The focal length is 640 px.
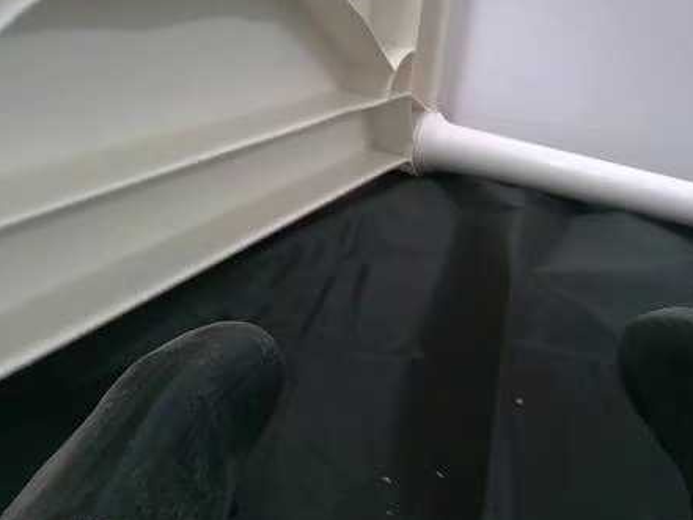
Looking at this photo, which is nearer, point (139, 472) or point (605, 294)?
point (139, 472)

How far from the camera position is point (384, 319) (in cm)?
32.0

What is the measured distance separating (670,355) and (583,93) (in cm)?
46.4

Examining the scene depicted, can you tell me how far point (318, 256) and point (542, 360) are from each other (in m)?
0.144

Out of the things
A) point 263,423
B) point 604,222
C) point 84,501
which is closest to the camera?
point 84,501

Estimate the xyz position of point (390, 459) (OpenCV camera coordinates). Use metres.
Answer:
(0.016, 0.074, 0.232)

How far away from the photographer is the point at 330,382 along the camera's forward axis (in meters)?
0.274

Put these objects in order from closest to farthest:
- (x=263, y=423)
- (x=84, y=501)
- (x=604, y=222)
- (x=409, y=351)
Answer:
(x=84, y=501)
(x=263, y=423)
(x=409, y=351)
(x=604, y=222)

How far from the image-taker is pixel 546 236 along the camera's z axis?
0.412 metres

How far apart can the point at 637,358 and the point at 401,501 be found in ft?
0.466

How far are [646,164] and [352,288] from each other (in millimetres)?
298

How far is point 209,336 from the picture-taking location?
9.1cm

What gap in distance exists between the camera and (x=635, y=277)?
370mm

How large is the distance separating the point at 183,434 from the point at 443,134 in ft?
1.518

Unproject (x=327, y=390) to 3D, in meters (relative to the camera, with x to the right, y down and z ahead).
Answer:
(-0.008, 0.055, 0.270)

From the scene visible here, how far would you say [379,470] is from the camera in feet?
0.744

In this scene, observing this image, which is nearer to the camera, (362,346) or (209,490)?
(209,490)

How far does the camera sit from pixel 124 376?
80 millimetres

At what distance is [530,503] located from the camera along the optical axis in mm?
211

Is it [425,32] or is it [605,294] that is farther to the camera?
[425,32]

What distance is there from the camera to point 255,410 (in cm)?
9.1

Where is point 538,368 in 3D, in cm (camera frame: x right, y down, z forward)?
(8.8, 4.9, 28.3)

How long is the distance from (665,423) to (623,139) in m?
0.468
